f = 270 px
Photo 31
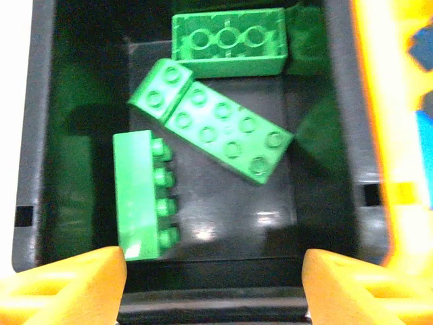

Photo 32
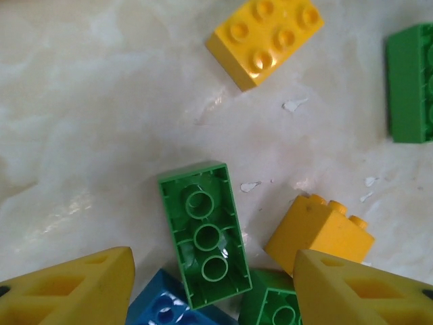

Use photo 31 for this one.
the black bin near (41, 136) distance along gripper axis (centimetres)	2.0
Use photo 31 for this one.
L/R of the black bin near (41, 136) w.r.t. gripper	left
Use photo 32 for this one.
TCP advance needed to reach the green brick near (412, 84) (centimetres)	8.2
